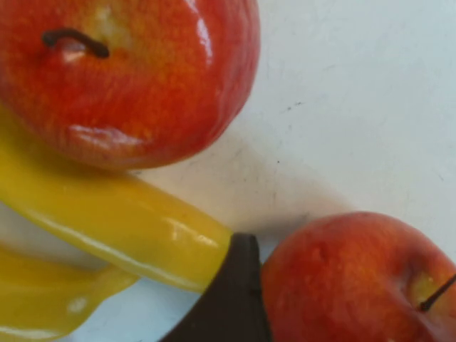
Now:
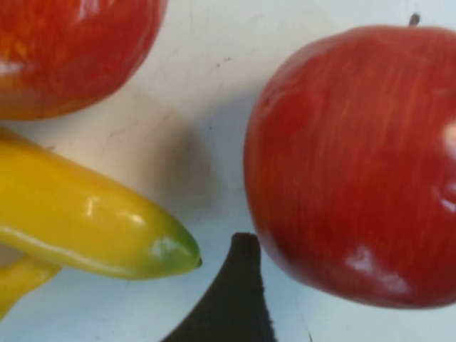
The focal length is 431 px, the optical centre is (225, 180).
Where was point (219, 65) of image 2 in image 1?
[290, 108]
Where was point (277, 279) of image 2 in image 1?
hidden
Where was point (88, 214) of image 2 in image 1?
[174, 239]
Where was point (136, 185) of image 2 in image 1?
[208, 207]
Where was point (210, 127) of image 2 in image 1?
[278, 161]
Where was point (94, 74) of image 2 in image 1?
[197, 143]
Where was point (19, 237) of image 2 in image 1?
[117, 256]
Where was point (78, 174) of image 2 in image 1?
[166, 203]
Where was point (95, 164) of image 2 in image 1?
[175, 187]
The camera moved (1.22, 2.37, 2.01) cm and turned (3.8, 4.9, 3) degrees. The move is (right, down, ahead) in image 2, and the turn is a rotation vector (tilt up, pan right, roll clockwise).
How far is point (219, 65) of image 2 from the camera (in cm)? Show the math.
Match in image 1: (290, 108)
Lens distortion: small
Corrected for the turn = (290, 108) rotated by (-3.8, -4.9, -3) degrees = (249, 135)
Shift in y = 135 - 65 = 70 px
Pixels from centre = 135 - 180 = -45 px
Depth = (focal length × move down - pixels from centre × move ahead) / shift = (431 × 2.37 - (-45) × 2.01) / 70 = (1021.47 - (-90.45)) / 70 = 1111.92 / 70 = 15.9 cm
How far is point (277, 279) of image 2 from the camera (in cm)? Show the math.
Match in image 1: hidden, so can't triangulate
Depth by eye ≈ 18.4 cm
